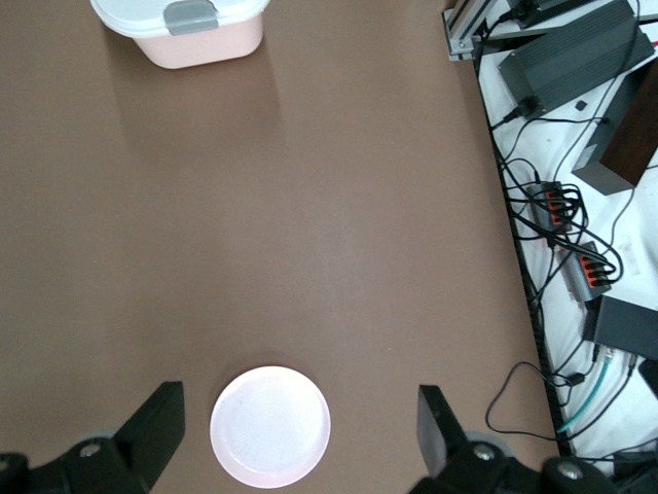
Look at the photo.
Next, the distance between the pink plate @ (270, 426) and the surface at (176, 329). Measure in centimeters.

I get 21.5 cm.

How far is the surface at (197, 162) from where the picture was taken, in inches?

Its depth is about 25.9 in.

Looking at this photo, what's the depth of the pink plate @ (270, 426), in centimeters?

Depth: 63.0 cm.

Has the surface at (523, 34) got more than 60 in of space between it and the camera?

nope

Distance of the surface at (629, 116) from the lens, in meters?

0.656 m from the camera.

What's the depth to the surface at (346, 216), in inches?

The depth is 26.6 in.

